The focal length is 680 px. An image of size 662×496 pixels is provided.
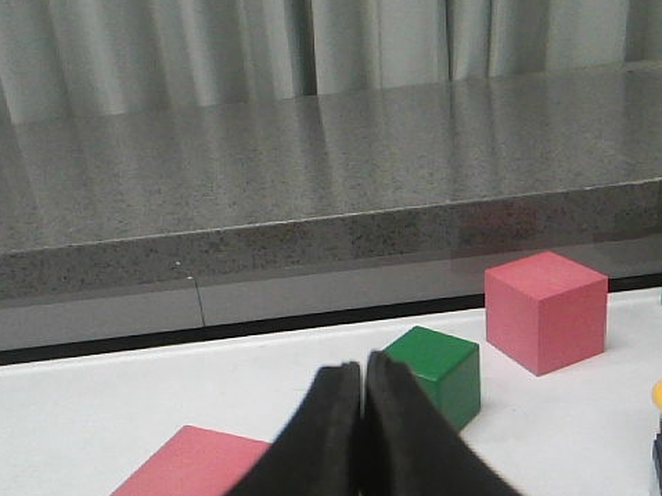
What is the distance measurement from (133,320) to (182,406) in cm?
11.4

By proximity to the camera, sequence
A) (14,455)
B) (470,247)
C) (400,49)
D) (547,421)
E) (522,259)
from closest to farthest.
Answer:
(547,421)
(14,455)
(522,259)
(470,247)
(400,49)

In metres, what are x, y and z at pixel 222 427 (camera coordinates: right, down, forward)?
(-0.072, 0.119, 0.454)

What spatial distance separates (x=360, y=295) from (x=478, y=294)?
10.0 centimetres

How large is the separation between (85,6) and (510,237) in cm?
80.3

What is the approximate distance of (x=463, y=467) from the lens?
0.081m

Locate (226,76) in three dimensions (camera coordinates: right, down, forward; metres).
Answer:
(-0.169, -0.278, 1.116)

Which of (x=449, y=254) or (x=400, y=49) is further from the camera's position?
(x=400, y=49)

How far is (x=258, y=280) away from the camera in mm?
550

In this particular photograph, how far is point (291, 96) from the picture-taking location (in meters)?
1.111

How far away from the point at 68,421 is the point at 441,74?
0.831 meters

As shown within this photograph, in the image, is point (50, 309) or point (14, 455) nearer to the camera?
point (14, 455)

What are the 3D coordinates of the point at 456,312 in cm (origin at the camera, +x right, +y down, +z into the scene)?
(10.5, 5.4, 56.2)

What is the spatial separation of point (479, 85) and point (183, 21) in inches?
18.53

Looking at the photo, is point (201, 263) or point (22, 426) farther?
point (201, 263)

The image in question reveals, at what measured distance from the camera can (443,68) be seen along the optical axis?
1.111 m

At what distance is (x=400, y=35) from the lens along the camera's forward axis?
1087 mm

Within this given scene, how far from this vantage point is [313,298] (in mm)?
566

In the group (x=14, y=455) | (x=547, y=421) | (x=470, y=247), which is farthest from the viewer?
(x=470, y=247)

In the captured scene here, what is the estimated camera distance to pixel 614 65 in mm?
1078

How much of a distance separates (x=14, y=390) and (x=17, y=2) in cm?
74.4

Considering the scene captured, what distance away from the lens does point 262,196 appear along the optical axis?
1.951 ft

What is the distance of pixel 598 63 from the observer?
44.53 inches
